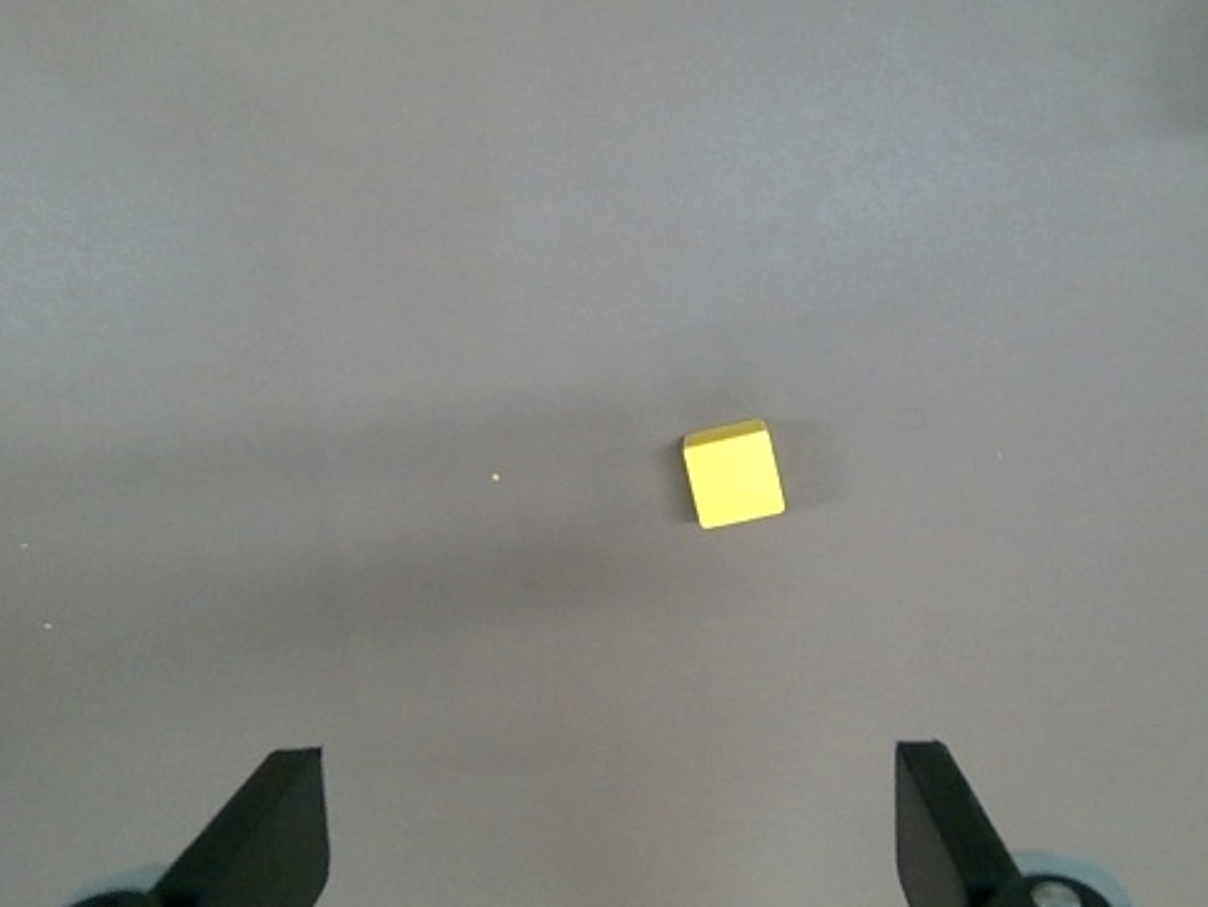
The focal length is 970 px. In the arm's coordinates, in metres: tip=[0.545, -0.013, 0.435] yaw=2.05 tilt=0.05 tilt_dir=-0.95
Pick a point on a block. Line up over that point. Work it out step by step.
Block: at (730, 474)
Going straight down, the gripper lands at: (689, 418)
Offset right in the picture: about 0.024 m
Offset up in the picture: about -0.027 m
Picture right, in the arm's axes = (cos(yaw), sin(yaw)) = (cos(2.05), sin(2.05)) = (-0.461, 0.887)
Picture up, in the arm's axes = (-sin(yaw), cos(yaw)) = (-0.887, -0.461)
Move = offset right * picture right + offset up * picture up = 0.024 * (-0.461, 0.887) + (-0.027) * (-0.887, -0.461) = (0.013, 0.034) m
New position = tip + move = (0.545, -0.013) + (0.013, 0.034) = (0.558, 0.021) m
Length of the move = sqrt(0.013^2 + 0.034^2) = 0.036 m
Lined up before the move (within 0.02 m)? 0.036 >= 0.02, so no
